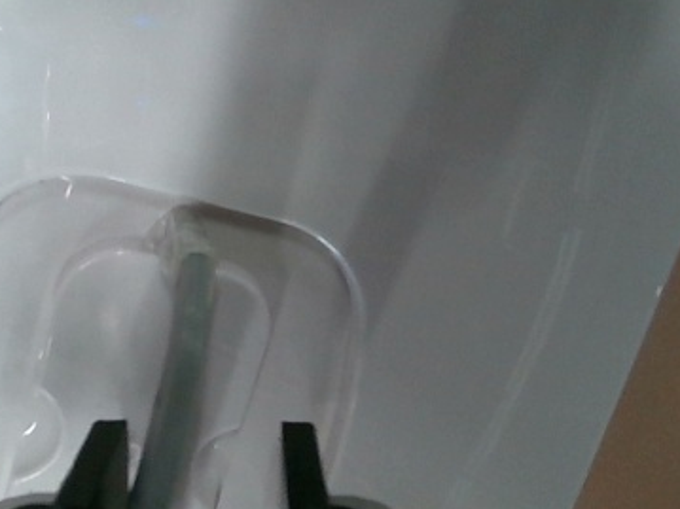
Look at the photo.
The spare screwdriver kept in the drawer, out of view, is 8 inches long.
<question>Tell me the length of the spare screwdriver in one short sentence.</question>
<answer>The spare screwdriver is 8 inches long.</answer>
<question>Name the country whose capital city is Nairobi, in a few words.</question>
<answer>Kenya, in East Africa</answer>
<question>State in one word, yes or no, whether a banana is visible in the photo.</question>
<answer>No</answer>
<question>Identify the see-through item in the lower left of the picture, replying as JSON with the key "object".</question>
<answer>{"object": "clear plastic lid or tray with rounded corners"}</answer>
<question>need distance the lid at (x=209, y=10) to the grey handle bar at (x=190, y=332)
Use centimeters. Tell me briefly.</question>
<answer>Somewhere around 7.6cm.</answer>
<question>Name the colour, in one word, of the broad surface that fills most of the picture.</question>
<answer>White</answer>
